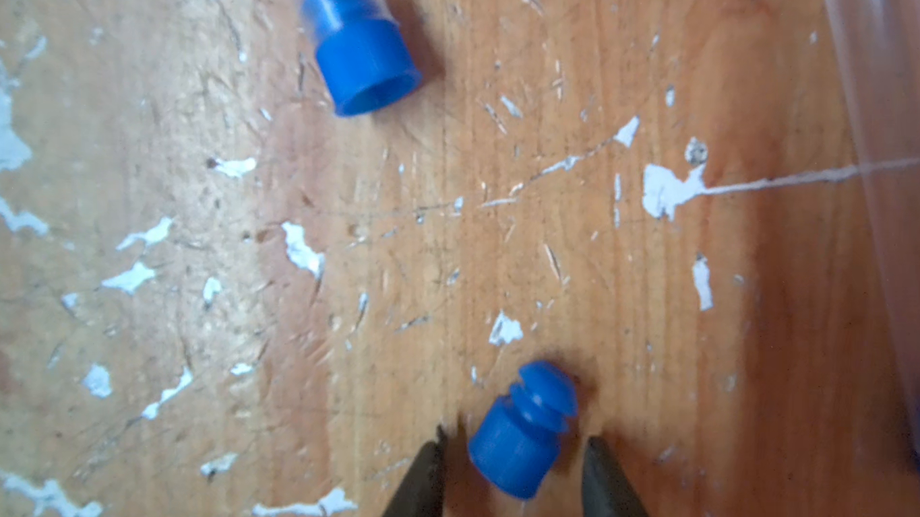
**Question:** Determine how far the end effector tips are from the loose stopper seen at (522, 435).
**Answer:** 14 millimeters

